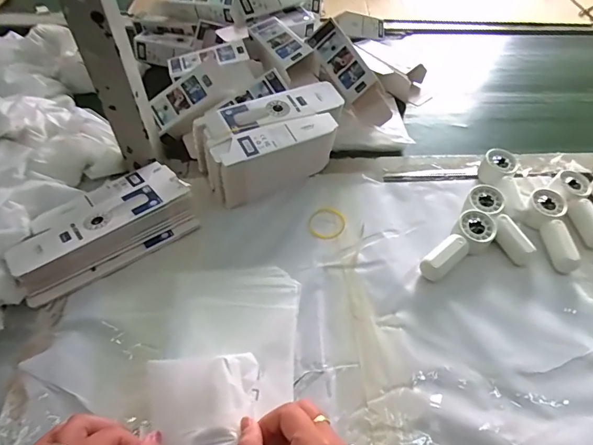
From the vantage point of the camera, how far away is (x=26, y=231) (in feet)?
1.599

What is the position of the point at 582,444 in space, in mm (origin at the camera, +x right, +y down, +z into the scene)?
(266, 207, 373)

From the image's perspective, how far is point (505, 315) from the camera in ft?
1.514

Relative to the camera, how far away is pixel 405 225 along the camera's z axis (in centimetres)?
54.0

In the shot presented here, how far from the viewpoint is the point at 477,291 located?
0.477 metres

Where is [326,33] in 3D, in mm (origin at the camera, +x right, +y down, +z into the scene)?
(46, -279, 620)

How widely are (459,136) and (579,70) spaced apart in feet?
1.369

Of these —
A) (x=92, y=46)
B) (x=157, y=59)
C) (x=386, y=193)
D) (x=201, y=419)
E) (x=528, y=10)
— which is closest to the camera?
(x=201, y=419)

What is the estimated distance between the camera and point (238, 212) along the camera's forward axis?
555 mm

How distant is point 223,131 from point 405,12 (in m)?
0.665

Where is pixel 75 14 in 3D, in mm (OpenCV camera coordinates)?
(-215, -203, 430)

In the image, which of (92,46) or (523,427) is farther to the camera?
(92,46)

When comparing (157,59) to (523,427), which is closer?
(523,427)

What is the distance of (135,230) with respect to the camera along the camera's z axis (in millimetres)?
503

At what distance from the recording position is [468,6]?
996 millimetres

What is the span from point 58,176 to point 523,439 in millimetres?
624

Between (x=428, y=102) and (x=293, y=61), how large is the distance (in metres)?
0.288

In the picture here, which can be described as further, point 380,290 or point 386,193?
point 386,193

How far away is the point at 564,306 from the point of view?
1.537ft

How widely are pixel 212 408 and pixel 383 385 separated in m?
0.165

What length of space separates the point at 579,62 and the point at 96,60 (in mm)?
938

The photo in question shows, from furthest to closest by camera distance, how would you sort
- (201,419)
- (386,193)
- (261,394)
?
(386,193) > (261,394) > (201,419)

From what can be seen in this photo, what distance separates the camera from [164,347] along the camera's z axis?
1.430ft
